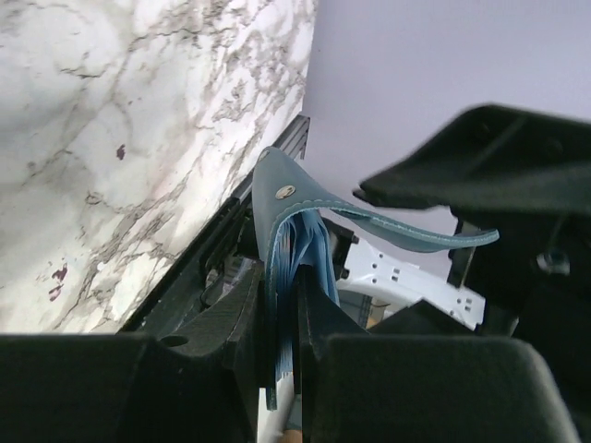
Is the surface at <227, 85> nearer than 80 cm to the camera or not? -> yes
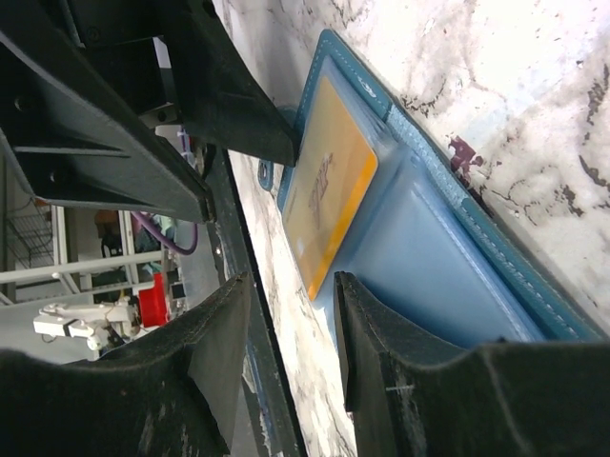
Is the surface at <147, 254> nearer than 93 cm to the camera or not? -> no
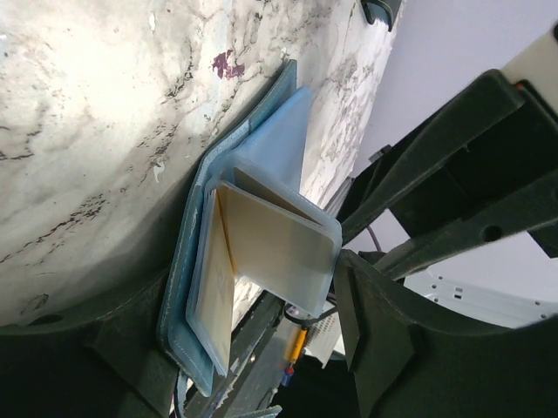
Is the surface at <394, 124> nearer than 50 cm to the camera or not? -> no
